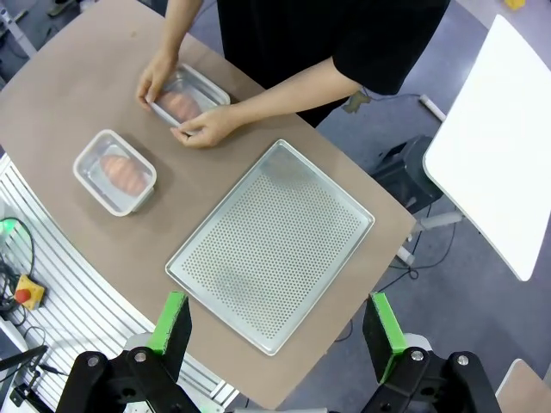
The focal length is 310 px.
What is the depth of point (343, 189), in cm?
72.5
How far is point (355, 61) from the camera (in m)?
0.490
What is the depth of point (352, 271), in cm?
71.0
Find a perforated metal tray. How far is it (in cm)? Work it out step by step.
Pixel: (270, 249)
Opposite edges: (216, 314), (329, 179)
Apparent size = √((329 - 216)² + (314 - 179)²) = 176 px
Actual size ≈ 40.7 cm
Distance = focal length · actual size / apparent size = 310 · 40.7 / 176 = 71.7 cm
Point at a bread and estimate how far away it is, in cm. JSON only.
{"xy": [121, 169], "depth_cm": 62.2}
